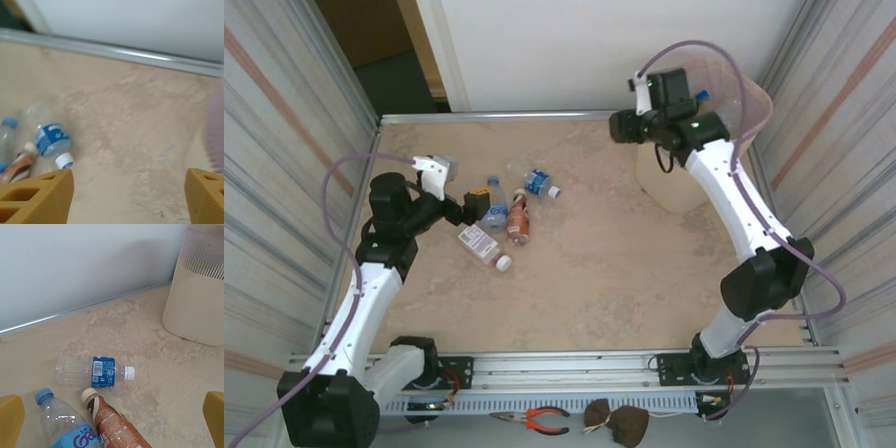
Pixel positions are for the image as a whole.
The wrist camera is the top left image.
approach-axis distance from the fingertips to the dark blue label near (52, 140) - 22.6 centimeters.
